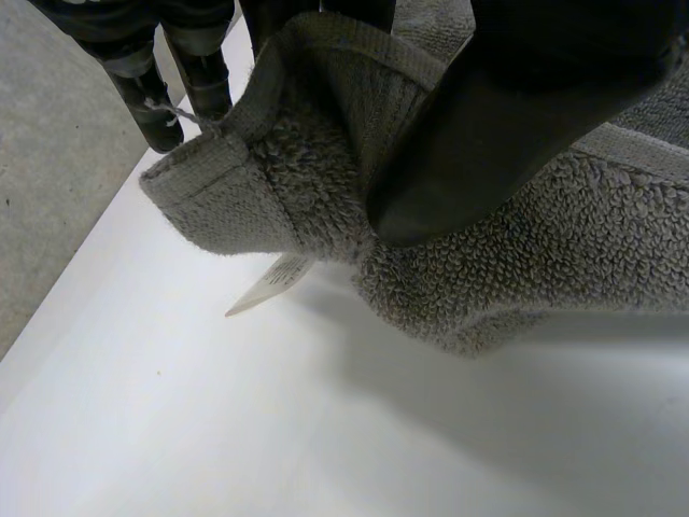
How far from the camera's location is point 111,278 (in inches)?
20.44

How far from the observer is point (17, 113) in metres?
0.521

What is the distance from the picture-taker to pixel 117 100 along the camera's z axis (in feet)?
1.927

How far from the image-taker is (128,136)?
0.608 m

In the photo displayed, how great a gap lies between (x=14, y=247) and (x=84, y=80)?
24.0 centimetres

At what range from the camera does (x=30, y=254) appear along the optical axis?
1.855ft

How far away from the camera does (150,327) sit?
0.452 metres

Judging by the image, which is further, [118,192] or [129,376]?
[118,192]

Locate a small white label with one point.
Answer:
(269, 290)

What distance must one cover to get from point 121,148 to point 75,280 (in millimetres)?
198

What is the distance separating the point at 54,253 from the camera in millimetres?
583

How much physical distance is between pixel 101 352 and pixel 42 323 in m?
0.157

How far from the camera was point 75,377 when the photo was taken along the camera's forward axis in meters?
0.472

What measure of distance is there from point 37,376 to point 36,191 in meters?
0.239

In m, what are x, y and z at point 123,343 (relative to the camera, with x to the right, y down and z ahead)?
(-0.244, 0.089, 0.461)

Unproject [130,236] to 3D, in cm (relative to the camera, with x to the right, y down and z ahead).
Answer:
(-27.5, -3.3, 53.8)
